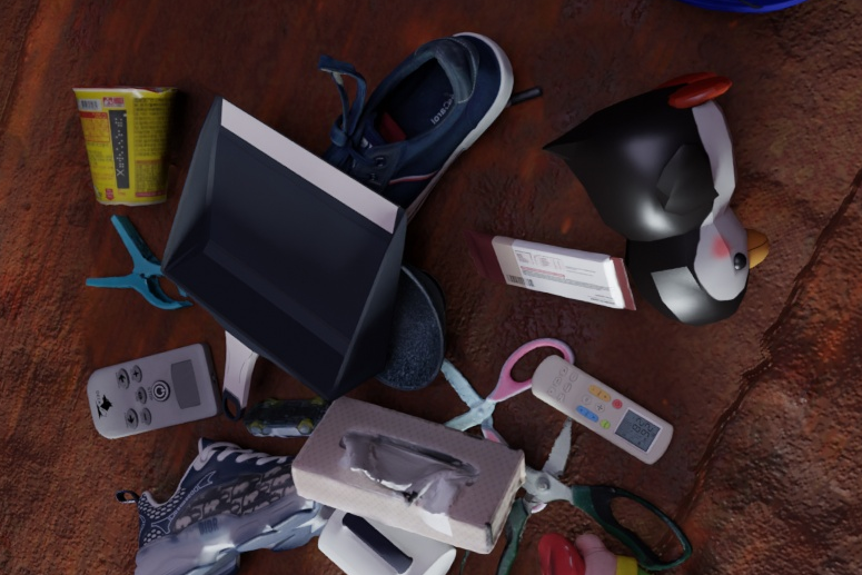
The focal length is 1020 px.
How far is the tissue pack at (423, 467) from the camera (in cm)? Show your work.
Edge pixels: (305, 441), (511, 505)
Real size across the view ≈ 18.0 cm
Size in pixels = sqrt((511 - 305)^2 + (505 - 441)^2) = 216 px
Distance from the camera = focal length * real size / size in pixels = 1020 * 18.0 / 216 = 85.0 cm
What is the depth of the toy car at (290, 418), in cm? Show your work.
Edge pixels: (242, 418), (322, 416)
Real size across the view ≈ 7.6 cm
Size in pixels = sqrt((322 - 242)^2 + (418 - 416)^2) = 80 px
Distance from the camera = focal length * real size / size in pixels = 1020 * 7.6 / 80 = 96.9 cm
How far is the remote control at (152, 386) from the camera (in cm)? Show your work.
Edge pixels: (89, 409), (214, 377)
Real size across the view ≈ 13.2 cm
Size in pixels = sqrt((214 - 89)^2 + (409 - 377)^2) = 129 px
Distance from the camera = focal length * real size / size in pixels = 1020 * 13.2 / 129 = 104.4 cm
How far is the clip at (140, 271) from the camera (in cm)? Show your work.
Edge pixels: (91, 278), (185, 307)
Real size across the view ≈ 10.0 cm
Size in pixels = sqrt((185 - 91)^2 + (307 - 278)^2) = 98 px
Distance from the camera = focal length * real size / size in pixels = 1020 * 10.0 / 98 = 104.1 cm
